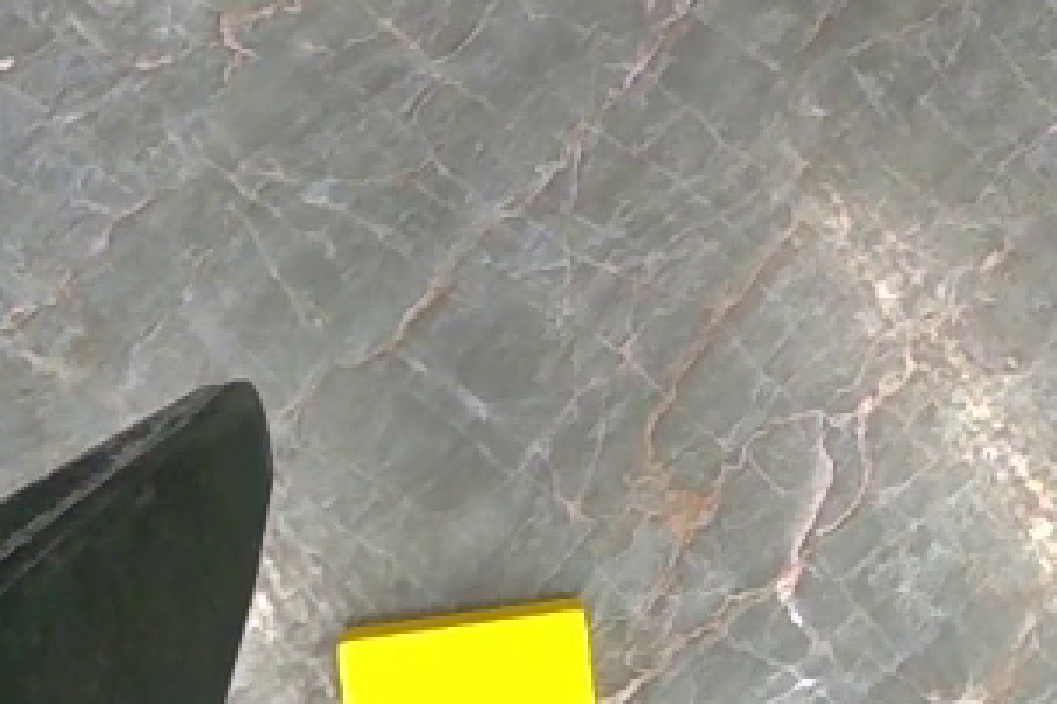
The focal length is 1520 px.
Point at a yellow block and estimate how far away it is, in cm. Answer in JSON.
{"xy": [474, 677], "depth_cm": 30.5}
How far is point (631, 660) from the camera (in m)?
0.32
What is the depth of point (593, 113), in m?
0.33
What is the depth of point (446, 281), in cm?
32.0
